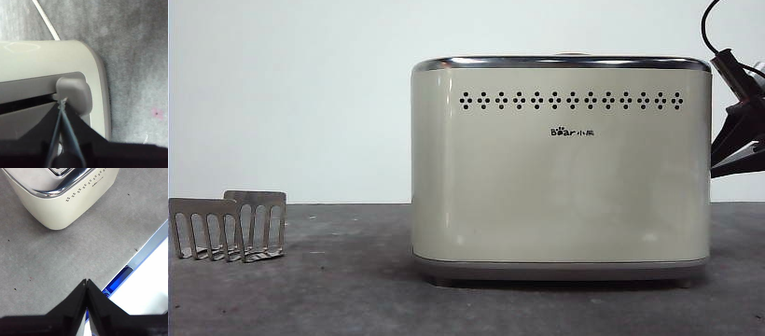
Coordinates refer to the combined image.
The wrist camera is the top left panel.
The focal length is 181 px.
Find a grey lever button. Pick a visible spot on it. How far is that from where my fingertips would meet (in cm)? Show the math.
Where the fingertips would meet: pixel (64, 105), depth ≈ 13.4 cm
Grey lever button: pixel (73, 93), depth ≈ 14.0 cm
Ahead = object depth - fingertip depth = 14.0 - 13.4 = 0.6 cm
Right of the fingertips ≈ 0.6 cm
Down from the fingertips ≈ -0.8 cm
Total distance = sqrt(ahead^2 + right^2 + down^2) = sqrt(0.6^2 + 0.6^2 + (-0.8)^2) = 1.2 cm
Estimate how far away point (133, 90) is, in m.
0.18
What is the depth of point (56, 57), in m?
0.16
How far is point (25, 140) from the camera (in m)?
0.08
